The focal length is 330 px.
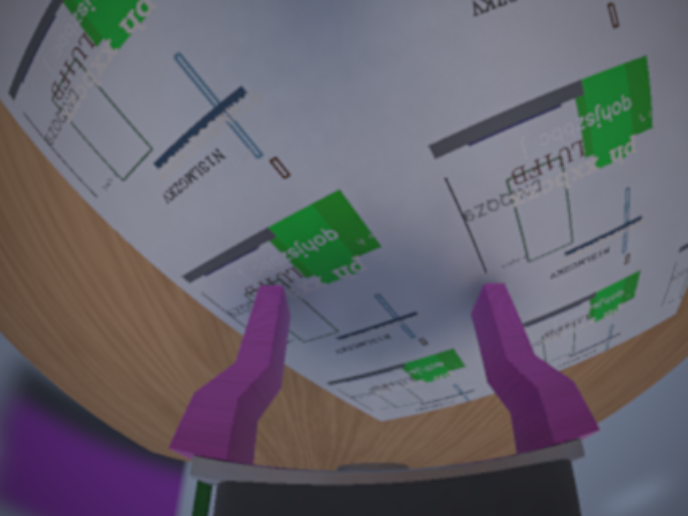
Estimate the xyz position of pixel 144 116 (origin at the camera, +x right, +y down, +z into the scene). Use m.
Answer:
(-0.051, -0.035, 0.068)

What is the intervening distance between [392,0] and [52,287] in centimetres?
18.9

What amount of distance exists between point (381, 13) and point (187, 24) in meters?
0.04

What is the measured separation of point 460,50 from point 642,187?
0.256ft

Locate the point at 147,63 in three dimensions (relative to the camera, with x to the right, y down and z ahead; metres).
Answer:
(-0.047, -0.045, 0.058)

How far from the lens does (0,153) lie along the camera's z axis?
0.07 m

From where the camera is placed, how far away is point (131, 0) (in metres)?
0.05

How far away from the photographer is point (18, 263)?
11.3cm

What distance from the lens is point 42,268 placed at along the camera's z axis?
113 mm

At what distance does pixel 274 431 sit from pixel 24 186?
24.0cm

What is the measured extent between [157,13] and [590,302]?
7.02 inches

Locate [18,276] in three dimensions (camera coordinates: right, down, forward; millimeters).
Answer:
(-183, 13, 121)

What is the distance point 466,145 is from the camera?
7.2 cm

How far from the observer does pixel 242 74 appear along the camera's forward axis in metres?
0.06

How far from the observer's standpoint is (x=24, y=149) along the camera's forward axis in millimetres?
70

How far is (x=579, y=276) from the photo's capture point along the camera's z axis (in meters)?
0.10

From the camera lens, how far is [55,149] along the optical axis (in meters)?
0.07
